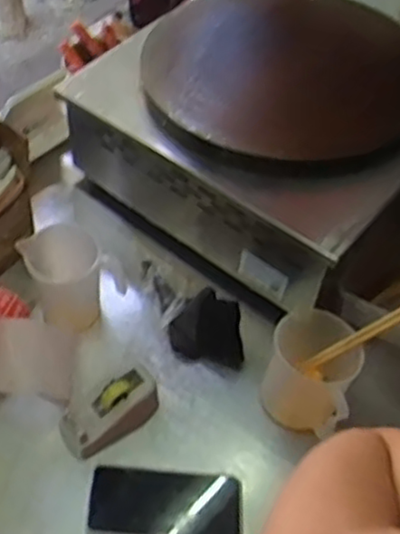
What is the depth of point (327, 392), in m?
0.746
